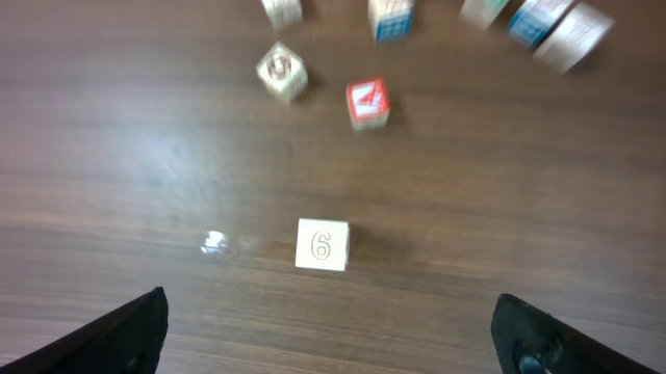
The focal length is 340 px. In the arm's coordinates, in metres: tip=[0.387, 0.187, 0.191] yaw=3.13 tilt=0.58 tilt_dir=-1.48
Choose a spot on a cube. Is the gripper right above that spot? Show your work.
Cube: pixel (323, 244)
Going straight down, the gripper lands at: (342, 270)
Error right in the image ~ -0.012 m
Error up in the image ~ 0.015 m
Image right, in the arm's axes = (cos(yaw), sin(yaw)) = (cos(3.13), sin(3.13)) = (-1.000, 0.012)
Image up, in the arm's axes = (-sin(yaw), cos(yaw)) = (-0.012, -1.000)
Move = error right * image right + error up * image up = -0.012 * (-1.000, 0.012) + 0.015 * (-0.012, -1.000) = (0.012, -0.015) m
New position = tip + move = (0.387, 0.187) + (0.012, -0.015) = (0.399, 0.172) m
Distance to move = sqrt(0.012**2 + (-0.015)**2) = 0.019 m
Lined up (within 0.02 m)? 0.019 < 0.02, so yes
